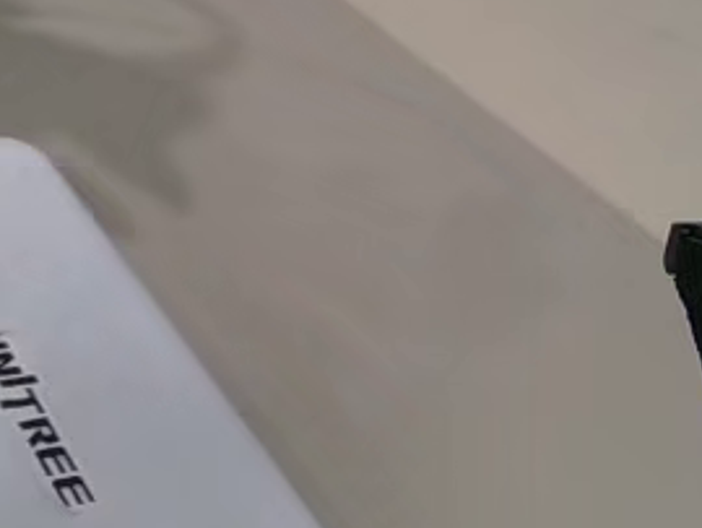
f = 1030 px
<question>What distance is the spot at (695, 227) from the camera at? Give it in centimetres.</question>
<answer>10.1</answer>
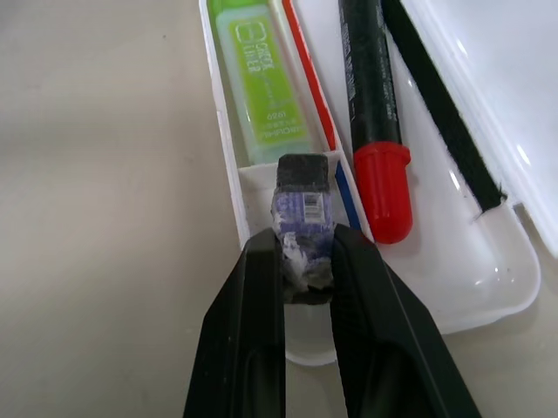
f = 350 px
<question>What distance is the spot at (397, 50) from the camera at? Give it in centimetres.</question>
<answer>15.2</answer>
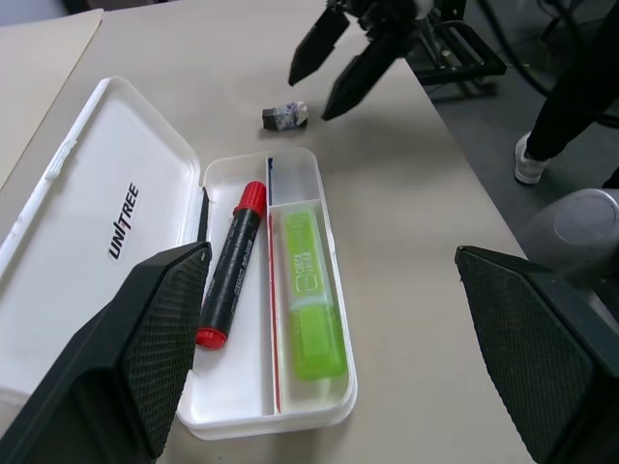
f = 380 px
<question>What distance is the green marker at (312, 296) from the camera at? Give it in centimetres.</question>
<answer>19.7</answer>
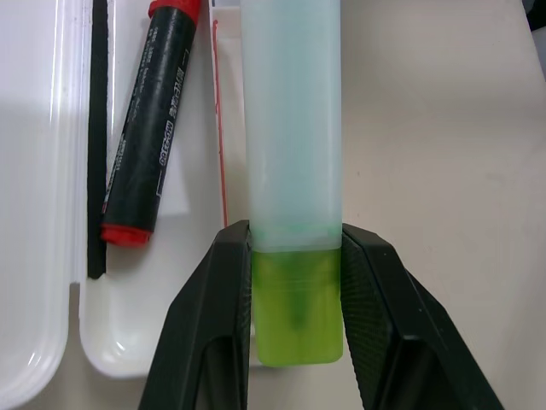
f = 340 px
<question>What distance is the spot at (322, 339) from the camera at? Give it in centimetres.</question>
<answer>9.4</answer>
